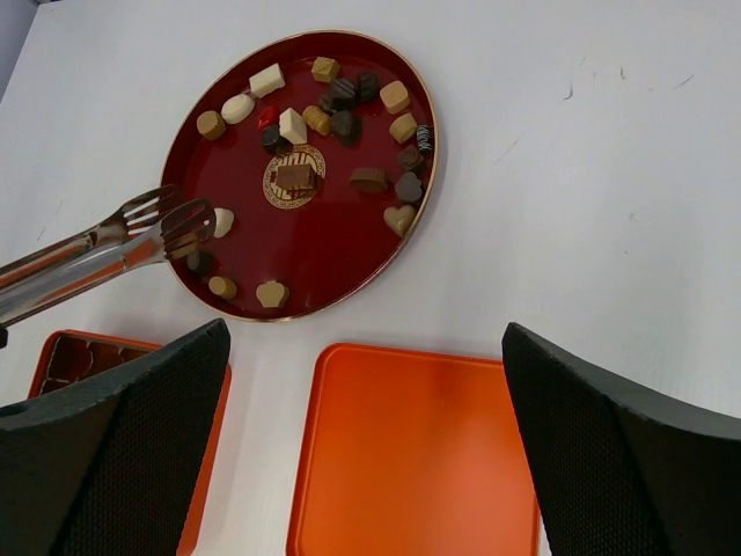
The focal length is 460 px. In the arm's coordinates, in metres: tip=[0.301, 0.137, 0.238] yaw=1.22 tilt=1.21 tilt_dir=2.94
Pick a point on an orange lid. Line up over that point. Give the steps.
Orange lid: at (412, 468)
Where the gripper would land: (470, 383)
Error right in the picture ≈ -0.048 m
Error up in the picture ≈ -0.063 m
Picture right, in the arm's axes = (cos(yaw), sin(yaw)) = (cos(1.22), sin(1.22)) = (0.344, 0.939)
Picture up, in the arm's axes = (-sin(yaw), cos(yaw)) = (-0.939, 0.344)
Move = error right × picture right + error up × picture up = -0.048 × (0.344, 0.939) + (-0.063) × (-0.939, 0.344) = (0.043, -0.067) m
Target = tip + move = (0.301, 0.137) + (0.043, -0.067) = (0.344, 0.070) m
Distance to move = √(0.043² + (-0.067)²) = 0.080 m
Lined up before the move (within 0.02 m)? 0.080 ≥ 0.02, so no
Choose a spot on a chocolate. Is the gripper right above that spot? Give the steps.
Chocolate: at (345, 124)
Where the gripper would land: (470, 383)
Error right in the picture ≈ -0.097 m
Error up in the picture ≈ 0.236 m
Picture right, in the arm's axes = (cos(yaw), sin(yaw)) = (cos(1.22), sin(1.22)) = (0.344, 0.939)
Picture up, in the arm's axes = (-sin(yaw), cos(yaw)) = (-0.939, 0.344)
Move = error right × picture right + error up × picture up = -0.097 × (0.344, 0.939) + 0.236 × (-0.939, 0.344) = (-0.255, -0.010) m
Target = tip + move = (0.301, 0.137) + (-0.255, -0.010) = (0.046, 0.127) m
Distance to move = √((-0.255)² + (-0.010)²) = 0.255 m
Lined up (within 0.02 m)? 0.255 ≥ 0.02, so no
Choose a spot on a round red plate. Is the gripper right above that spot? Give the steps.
Round red plate: at (328, 246)
Where the gripper would land: (470, 383)
Error right in the picture ≈ -0.121 m
Error up in the picture ≈ 0.125 m
Picture right, in the arm's axes = (cos(yaw), sin(yaw)) = (cos(1.22), sin(1.22)) = (0.344, 0.939)
Picture up, in the arm's axes = (-sin(yaw), cos(yaw)) = (-0.939, 0.344)
Move = error right × picture right + error up × picture up = -0.121 × (0.344, 0.939) + 0.125 × (-0.939, 0.344) = (-0.159, -0.071) m
Target = tip + move = (0.301, 0.137) + (-0.159, -0.071) = (0.142, 0.066) m
Distance to move = √((-0.159)² + (-0.071)²) = 0.174 m
Lined up (within 0.02 m)? 0.174 ≥ 0.02, so no
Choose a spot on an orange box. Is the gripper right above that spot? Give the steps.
Orange box: at (67, 346)
Where the gripper would land: (470, 383)
Error right in the picture ≈ -0.387 m
Error up in the picture ≈ 0.039 m
Picture right, in the arm's axes = (cos(yaw), sin(yaw)) = (cos(1.22), sin(1.22)) = (0.344, 0.939)
Picture up, in the arm's axes = (-sin(yaw), cos(yaw)) = (-0.939, 0.344)
Move = error right × picture right + error up × picture up = -0.387 × (0.344, 0.939) + 0.039 × (-0.939, 0.344) = (-0.170, -0.350) m
Target = tip + move = (0.301, 0.137) + (-0.170, -0.350) = (0.131, -0.213) m
Distance to move = √((-0.170)² + (-0.350)²) = 0.389 m
Lined up (within 0.02 m)? 0.389 ≥ 0.02, so no
